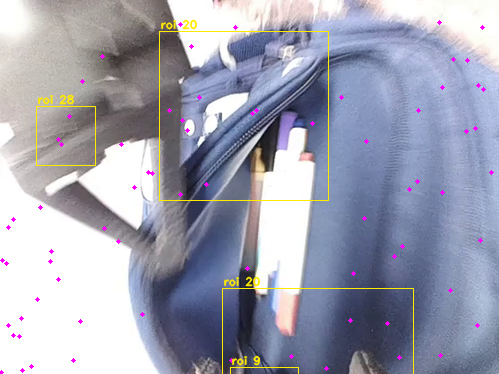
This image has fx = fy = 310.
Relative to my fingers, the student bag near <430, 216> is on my right.
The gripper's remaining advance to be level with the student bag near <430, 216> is 6.7 cm.
